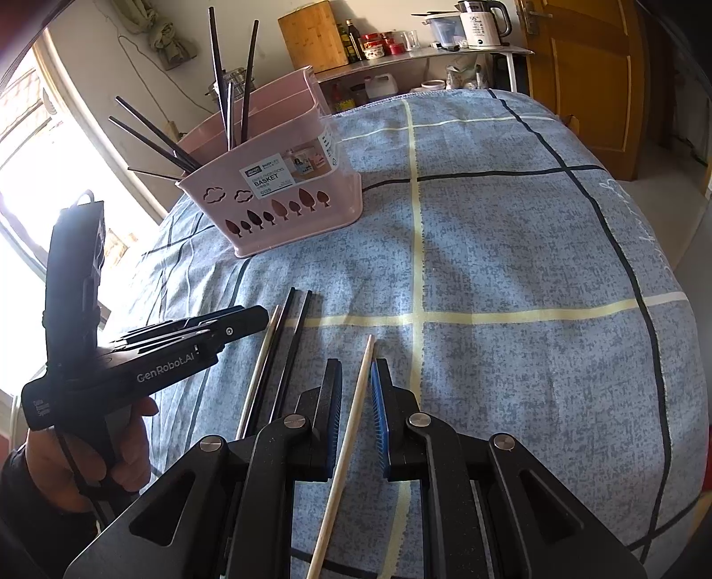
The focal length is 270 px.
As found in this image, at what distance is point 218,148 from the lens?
21.4cm

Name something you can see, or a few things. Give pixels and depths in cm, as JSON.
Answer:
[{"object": "wooden chopstick", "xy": [351, 418], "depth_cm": 14.4}, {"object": "blue checked cloth", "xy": [511, 249], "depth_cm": 16.6}]

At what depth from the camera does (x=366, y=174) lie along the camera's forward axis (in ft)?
0.93

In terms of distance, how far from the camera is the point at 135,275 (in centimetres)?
39.1

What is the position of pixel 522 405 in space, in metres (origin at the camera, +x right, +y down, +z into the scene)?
(0.088, 0.055, 0.116)

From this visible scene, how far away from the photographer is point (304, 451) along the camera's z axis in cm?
6.9

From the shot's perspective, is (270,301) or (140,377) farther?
(270,301)

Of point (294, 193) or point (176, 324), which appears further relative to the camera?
point (294, 193)

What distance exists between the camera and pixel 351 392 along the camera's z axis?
15.4 centimetres

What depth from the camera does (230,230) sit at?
0.25 m

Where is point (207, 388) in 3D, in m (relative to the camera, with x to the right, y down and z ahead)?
(-0.120, 0.073, 0.193)

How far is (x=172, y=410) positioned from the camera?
0.19 m

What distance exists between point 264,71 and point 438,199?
169.5 cm

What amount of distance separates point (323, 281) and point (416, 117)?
1.045ft

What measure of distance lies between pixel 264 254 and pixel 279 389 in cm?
14.4

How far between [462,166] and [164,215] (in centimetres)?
158.8

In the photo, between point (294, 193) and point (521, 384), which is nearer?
point (521, 384)

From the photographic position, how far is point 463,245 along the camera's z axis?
0.18 m
